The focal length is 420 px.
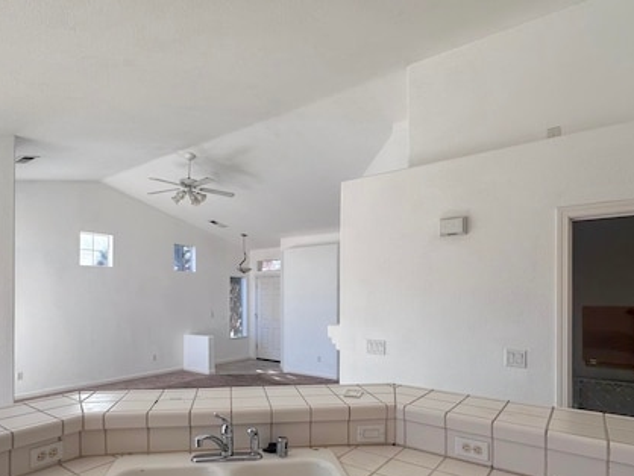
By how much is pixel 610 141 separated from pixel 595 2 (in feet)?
2.55

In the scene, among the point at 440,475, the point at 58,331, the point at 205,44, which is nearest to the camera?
the point at 440,475

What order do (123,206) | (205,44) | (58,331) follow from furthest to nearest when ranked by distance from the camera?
(123,206) > (58,331) > (205,44)

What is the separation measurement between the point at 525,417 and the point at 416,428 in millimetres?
346

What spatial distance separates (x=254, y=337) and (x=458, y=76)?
23.1ft

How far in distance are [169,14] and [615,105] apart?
7.70 feet

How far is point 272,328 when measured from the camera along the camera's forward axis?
336 inches

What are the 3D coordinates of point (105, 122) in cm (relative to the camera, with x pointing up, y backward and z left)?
(96, -343, 178)

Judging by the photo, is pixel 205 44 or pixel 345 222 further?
pixel 345 222

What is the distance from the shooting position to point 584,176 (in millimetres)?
2368

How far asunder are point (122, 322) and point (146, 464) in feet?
18.4

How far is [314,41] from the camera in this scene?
8.25ft

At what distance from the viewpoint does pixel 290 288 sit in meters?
7.45

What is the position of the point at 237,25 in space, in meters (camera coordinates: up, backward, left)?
(1.10, -2.26, 0.43)

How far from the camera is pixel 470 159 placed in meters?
2.72

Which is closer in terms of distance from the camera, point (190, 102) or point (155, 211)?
point (190, 102)

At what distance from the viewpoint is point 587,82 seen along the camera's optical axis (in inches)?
98.8

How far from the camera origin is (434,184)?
2.85 meters

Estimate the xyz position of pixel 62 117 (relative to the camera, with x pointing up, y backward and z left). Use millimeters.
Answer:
(937, -3202, 2011)

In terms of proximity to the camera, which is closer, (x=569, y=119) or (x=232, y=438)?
(x=232, y=438)

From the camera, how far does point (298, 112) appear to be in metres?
3.90

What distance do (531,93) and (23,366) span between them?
6156mm

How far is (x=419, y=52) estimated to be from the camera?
2863 millimetres
